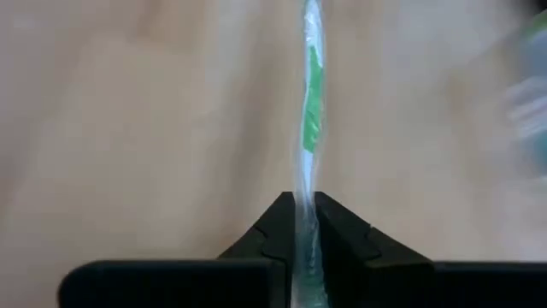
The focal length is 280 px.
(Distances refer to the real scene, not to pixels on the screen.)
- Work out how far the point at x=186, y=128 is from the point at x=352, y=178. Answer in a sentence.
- In the real scene, the point at x=186, y=128 and the point at x=352, y=178 are separated by 4.2 inches, point to point.
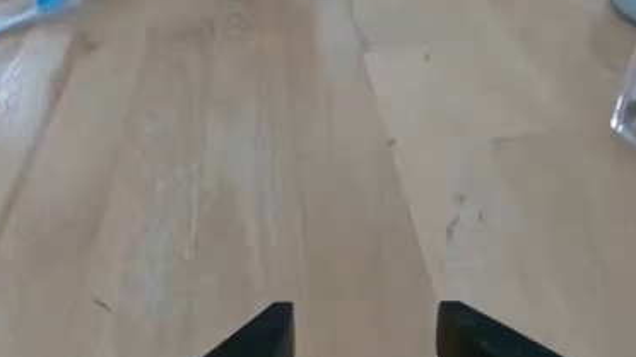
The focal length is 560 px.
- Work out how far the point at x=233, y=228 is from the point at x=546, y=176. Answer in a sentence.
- In the real scene, the point at x=233, y=228 and the point at x=546, y=176 are separated by 5.6 inches, point to point.
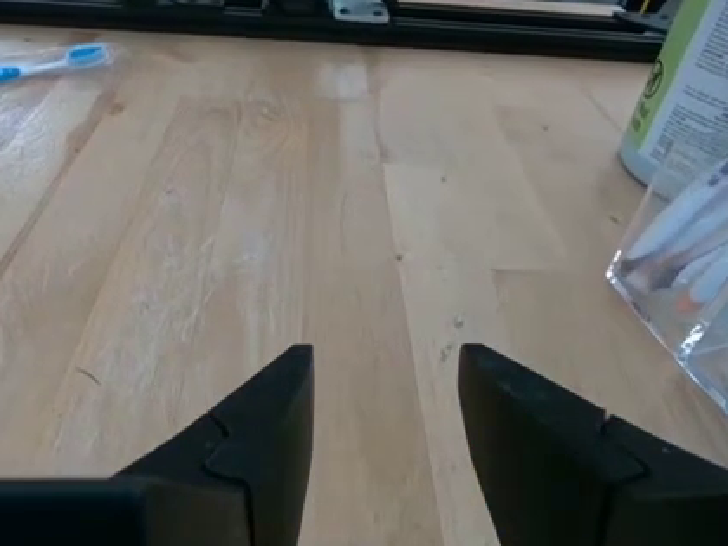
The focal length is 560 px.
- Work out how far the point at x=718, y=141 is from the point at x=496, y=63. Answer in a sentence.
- In the real scene, the point at x=718, y=141 and the point at x=496, y=63 are separated by 9.3 inches, point to point.
